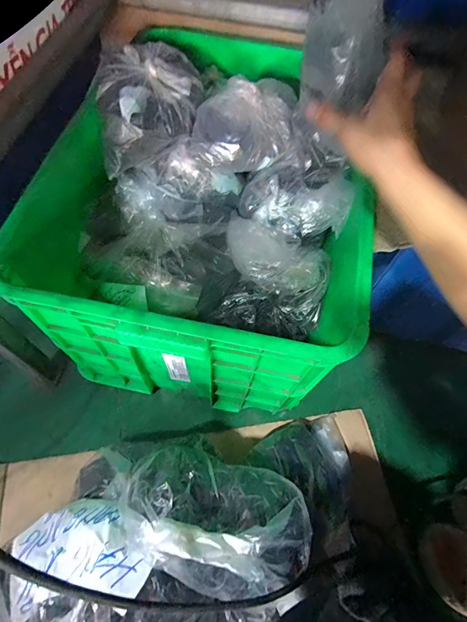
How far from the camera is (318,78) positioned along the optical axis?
1.404ft

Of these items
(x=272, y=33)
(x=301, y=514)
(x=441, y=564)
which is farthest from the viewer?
(x=272, y=33)

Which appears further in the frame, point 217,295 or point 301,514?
point 217,295

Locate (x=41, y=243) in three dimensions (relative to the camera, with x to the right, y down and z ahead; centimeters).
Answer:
(-25.6, -9.0, 45.6)

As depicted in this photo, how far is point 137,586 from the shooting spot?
35.0 centimetres

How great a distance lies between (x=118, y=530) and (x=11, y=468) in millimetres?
270

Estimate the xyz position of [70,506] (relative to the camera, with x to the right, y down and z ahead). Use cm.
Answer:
(-20.0, 24.1, 42.1)

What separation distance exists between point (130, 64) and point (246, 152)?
20.8cm

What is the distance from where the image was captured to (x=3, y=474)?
1.719ft

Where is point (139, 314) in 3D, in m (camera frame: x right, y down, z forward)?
(-0.095, 0.003, 0.346)

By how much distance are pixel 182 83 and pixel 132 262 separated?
0.899 feet

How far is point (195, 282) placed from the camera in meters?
0.544

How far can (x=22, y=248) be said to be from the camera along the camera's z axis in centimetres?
42.8

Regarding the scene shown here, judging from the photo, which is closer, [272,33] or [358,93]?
[358,93]

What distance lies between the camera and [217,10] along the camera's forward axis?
0.585m

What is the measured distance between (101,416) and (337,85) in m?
0.604

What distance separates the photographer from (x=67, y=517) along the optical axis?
0.403 metres

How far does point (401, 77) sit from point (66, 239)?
44.6 centimetres

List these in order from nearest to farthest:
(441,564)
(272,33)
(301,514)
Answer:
(301,514) → (441,564) → (272,33)

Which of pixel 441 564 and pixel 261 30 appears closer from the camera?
pixel 441 564

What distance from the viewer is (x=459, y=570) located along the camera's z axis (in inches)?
18.66

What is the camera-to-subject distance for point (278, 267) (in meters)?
0.517

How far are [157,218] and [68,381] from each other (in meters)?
0.319
